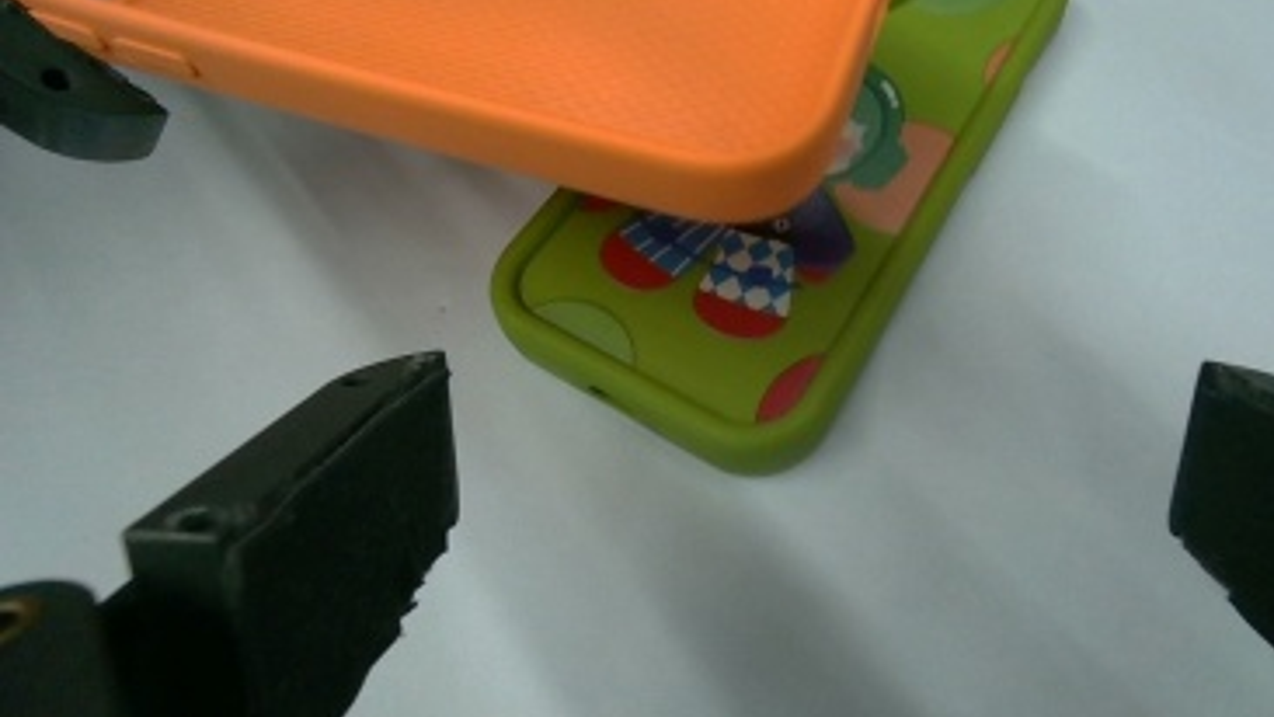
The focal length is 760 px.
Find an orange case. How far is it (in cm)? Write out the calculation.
Location: (607, 50)
Endpoints: (113, 62), (861, 62)
Size in the image = 861 - 113 = 748 px
Physical size: about 10.5 cm
Depth = focal length * physical size / size in the image = 760 * 10.5 / 748 = 10.7 cm
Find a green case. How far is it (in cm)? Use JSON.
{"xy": [708, 321], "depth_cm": 14.8}
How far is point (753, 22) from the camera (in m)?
0.11
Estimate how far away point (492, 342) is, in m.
0.16
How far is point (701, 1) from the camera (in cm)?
11.4
